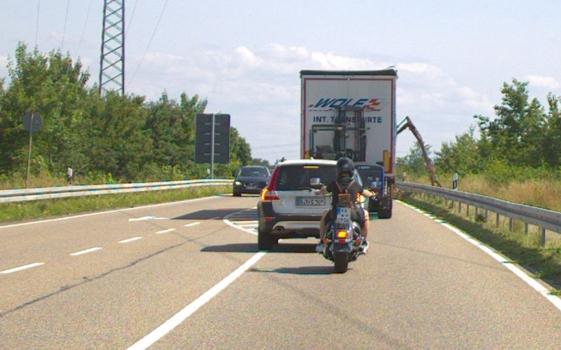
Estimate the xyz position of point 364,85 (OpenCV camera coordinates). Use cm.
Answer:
(227, -239, 5961)

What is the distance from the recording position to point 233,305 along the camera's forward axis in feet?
75.1

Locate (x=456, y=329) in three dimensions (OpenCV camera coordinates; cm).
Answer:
(157, 138, 1982)

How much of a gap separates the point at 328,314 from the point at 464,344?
3.56 m

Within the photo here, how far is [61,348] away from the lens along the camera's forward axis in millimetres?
17572

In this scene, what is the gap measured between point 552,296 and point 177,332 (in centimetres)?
645

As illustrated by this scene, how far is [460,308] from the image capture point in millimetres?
22672

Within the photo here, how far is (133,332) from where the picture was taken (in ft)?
62.8

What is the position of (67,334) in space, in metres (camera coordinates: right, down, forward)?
(-1.82, 1.35, 19.09)

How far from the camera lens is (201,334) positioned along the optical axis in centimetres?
1923

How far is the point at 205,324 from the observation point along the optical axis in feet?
65.8

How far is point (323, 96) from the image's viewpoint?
59.4m

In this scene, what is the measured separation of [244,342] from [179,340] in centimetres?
55

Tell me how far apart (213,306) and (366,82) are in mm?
37264

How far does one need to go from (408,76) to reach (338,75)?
1.88 m

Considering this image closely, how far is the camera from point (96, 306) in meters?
22.6

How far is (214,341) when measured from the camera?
18525 millimetres
